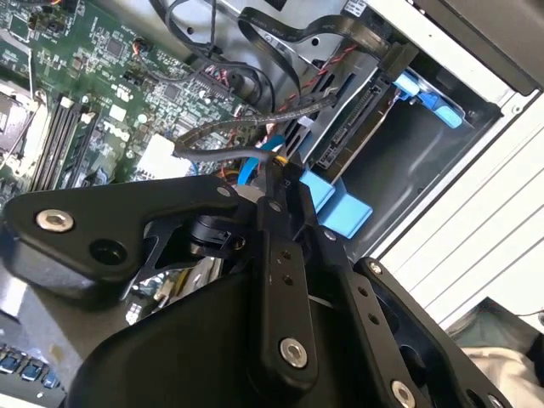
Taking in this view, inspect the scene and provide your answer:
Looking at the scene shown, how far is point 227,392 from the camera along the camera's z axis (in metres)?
0.061

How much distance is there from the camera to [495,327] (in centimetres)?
61.3

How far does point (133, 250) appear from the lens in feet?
0.241

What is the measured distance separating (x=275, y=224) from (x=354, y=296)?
0.111 ft

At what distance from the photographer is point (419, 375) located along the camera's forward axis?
0.295 feet

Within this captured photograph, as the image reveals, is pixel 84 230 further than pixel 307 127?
No

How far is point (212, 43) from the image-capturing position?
0.284 metres

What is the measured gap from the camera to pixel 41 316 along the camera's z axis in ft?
0.214

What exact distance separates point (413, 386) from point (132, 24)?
1.104ft

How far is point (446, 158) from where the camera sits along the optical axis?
0.200 meters

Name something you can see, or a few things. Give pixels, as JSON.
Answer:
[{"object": "black disk wire", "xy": [223, 155]}]

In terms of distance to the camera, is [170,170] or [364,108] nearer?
[364,108]

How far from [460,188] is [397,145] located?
6.35 inches

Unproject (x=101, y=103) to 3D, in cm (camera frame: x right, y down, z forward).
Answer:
(-16.0, -9.4, 31.6)

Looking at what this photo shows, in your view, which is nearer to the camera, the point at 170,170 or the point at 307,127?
the point at 307,127

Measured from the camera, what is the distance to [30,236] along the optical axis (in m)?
0.064

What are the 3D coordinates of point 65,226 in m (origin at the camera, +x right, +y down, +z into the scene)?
(-0.043, 0.005, 0.070)

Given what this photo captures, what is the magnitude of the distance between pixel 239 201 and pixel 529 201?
1.310ft
